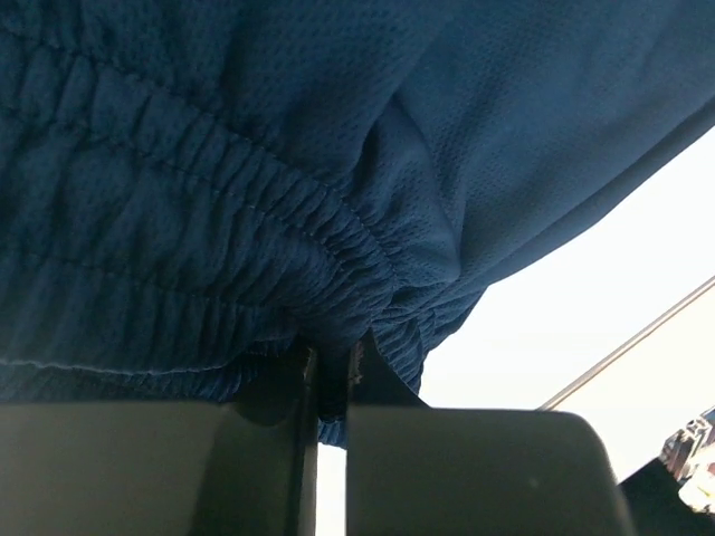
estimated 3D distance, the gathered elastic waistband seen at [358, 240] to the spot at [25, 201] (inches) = 2.5
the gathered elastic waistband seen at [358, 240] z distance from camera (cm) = 10.2
